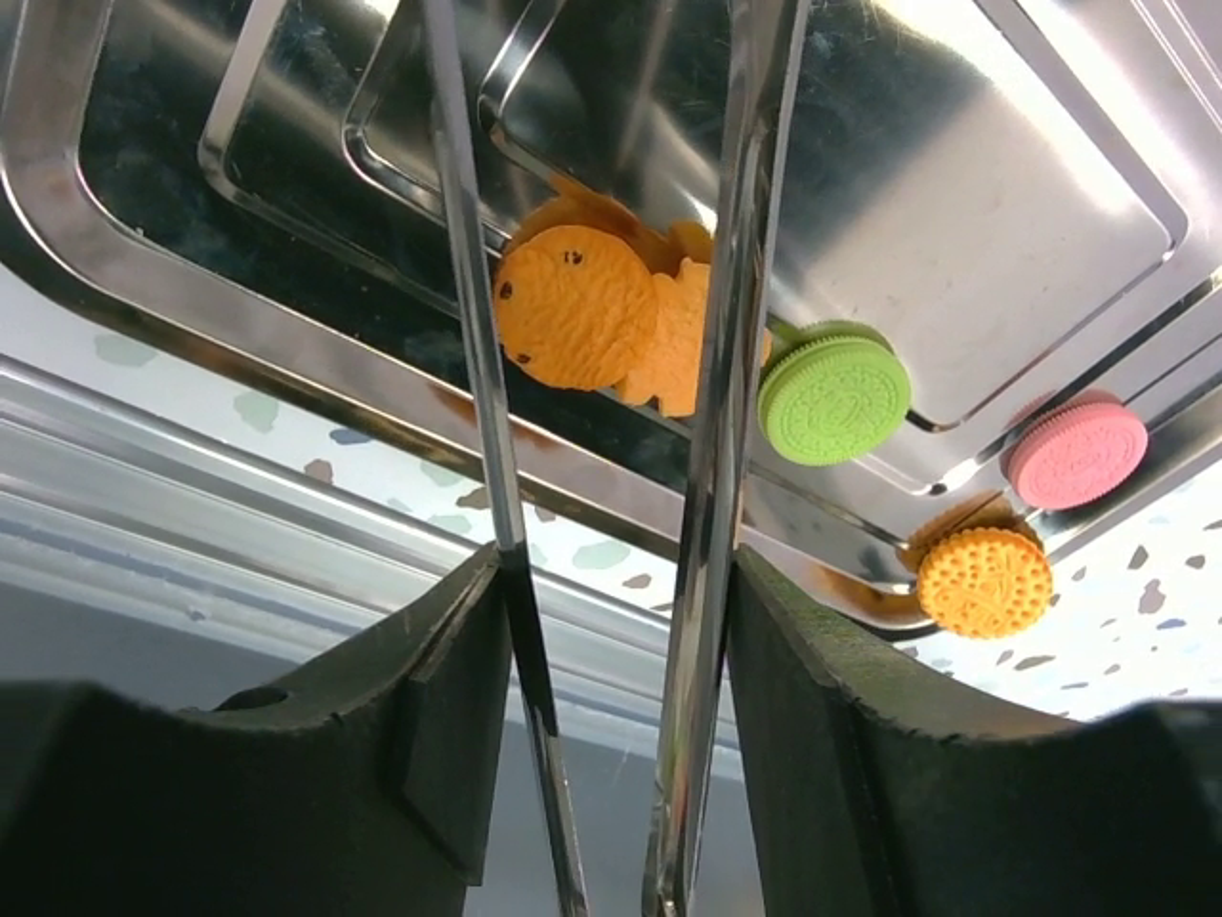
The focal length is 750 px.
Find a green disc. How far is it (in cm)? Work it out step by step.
Pixel: (835, 392)
Opposite edges: (767, 433), (900, 366)
Size in pixels = √((900 − 767)² + (433 − 366)²) = 149 px
Actual size ≈ 4.2 cm
Depth = focal length × actual size ÷ size in pixels = 750 × 4.2 ÷ 149 = 21.1 cm
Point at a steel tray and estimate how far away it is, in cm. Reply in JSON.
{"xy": [153, 249], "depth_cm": 17.3}
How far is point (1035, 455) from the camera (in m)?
0.249
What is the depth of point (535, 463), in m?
0.228
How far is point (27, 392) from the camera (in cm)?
19.8
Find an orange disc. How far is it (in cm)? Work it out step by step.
Pixel: (984, 581)
Opposite edges: (917, 583), (1053, 583)
Size in pixels = 1053 − 917 = 136 px
Actual size ≈ 4.8 cm
Depth = focal length × actual size ÷ size in pixels = 750 × 4.8 ÷ 136 = 26.5 cm
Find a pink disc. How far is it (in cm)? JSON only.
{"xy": [1075, 453], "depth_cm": 25.1}
